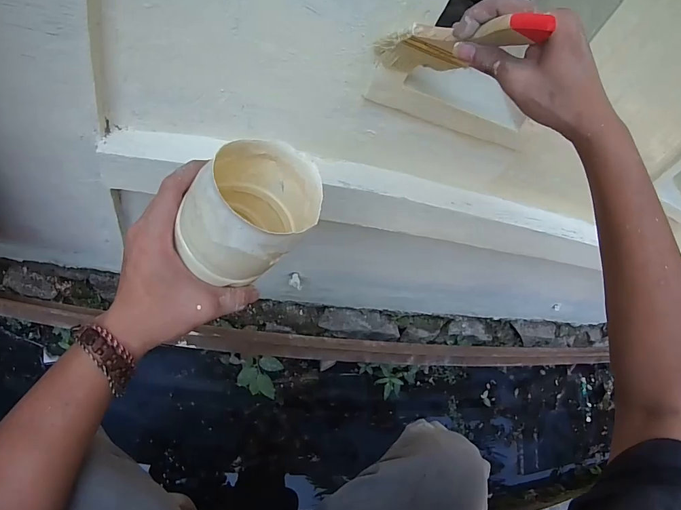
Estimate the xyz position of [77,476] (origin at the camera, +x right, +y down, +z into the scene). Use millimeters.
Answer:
(-185, 157, 222)

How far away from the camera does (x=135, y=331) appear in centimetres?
26.2

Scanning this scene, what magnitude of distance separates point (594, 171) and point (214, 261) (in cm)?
26.2

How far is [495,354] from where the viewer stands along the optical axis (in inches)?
31.13

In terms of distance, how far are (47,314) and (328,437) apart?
27.66 inches

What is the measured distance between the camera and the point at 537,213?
0.56m

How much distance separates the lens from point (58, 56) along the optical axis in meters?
0.29

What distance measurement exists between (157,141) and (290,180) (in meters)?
0.21

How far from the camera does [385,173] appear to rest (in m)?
0.50

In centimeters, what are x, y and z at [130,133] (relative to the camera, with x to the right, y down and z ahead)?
(-23.7, -13.9, 41.9)

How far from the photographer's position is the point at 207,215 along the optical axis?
246 mm

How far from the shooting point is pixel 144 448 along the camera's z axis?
803 millimetres

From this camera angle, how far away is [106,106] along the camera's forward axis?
0.39 meters

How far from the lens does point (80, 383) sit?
0.23 m

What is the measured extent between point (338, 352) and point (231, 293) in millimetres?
426

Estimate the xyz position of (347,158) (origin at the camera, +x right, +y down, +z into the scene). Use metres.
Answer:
(0.009, -0.116, 0.494)
